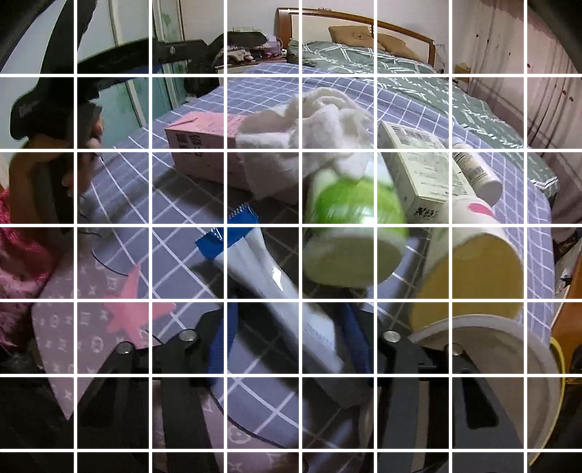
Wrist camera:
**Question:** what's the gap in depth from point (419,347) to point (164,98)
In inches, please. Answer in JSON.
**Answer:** {"answer_in": 40.4}

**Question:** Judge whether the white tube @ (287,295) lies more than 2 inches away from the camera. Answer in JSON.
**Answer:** {"answer": true}

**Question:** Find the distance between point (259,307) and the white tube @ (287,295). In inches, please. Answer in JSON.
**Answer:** {"answer_in": 1.2}

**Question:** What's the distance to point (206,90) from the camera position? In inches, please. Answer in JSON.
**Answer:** {"answer_in": 60.4}

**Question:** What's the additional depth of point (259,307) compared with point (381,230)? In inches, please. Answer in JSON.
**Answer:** {"answer_in": 1.5}

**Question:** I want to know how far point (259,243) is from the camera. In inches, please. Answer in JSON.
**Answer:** {"answer_in": 4.3}

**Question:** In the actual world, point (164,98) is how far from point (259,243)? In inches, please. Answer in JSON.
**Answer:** {"answer_in": 61.8}

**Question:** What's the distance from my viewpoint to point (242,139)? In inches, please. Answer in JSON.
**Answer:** {"answer_in": 4.9}

